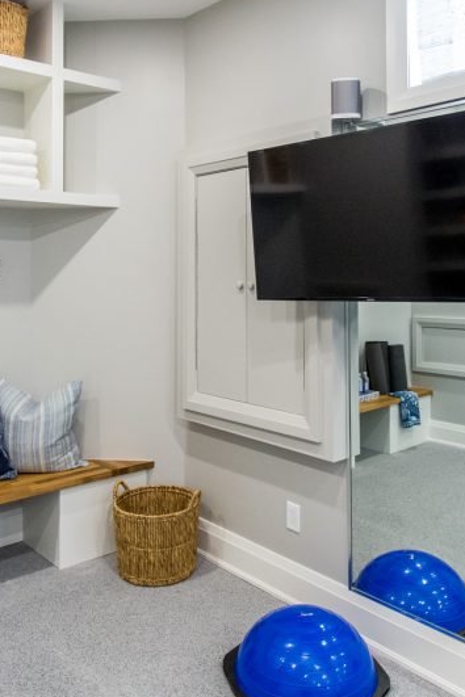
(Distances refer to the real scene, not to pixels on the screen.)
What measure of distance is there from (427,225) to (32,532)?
102 inches

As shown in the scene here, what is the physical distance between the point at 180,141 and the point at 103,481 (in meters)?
1.74

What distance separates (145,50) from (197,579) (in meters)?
2.58

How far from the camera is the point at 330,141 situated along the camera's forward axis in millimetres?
2223

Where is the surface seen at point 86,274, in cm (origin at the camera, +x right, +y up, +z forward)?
(-75, 39, 340)

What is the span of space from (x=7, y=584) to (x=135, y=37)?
270cm

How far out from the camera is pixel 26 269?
11.8ft

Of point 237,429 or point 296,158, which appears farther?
point 237,429

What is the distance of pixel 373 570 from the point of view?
2645mm

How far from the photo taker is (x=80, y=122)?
3.35m

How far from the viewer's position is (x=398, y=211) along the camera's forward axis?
2.07 metres

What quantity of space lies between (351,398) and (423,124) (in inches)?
44.1

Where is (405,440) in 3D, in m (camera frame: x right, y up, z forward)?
(0.63, -0.32, 2.49)

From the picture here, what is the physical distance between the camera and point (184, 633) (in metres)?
2.72

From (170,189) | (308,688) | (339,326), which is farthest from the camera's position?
(170,189)

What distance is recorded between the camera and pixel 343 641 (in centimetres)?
225

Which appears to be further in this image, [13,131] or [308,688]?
[13,131]

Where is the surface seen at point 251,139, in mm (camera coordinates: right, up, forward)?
(83, 914, 2810)

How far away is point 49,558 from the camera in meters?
3.37

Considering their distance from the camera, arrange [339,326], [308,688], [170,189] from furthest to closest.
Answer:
[170,189]
[339,326]
[308,688]

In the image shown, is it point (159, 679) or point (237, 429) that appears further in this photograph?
point (237, 429)

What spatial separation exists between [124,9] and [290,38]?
3.07 ft

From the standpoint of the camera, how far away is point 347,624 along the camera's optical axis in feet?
7.55
